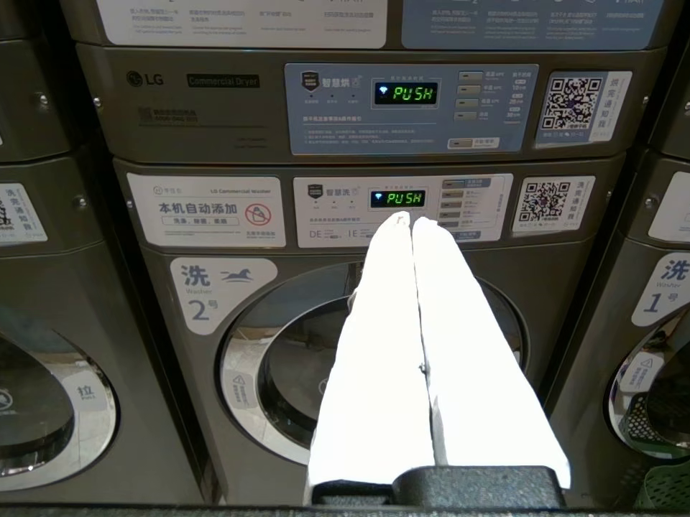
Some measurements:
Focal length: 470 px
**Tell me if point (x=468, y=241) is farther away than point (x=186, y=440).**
No

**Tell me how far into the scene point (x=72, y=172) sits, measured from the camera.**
24.2 inches

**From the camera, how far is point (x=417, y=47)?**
19.5 inches

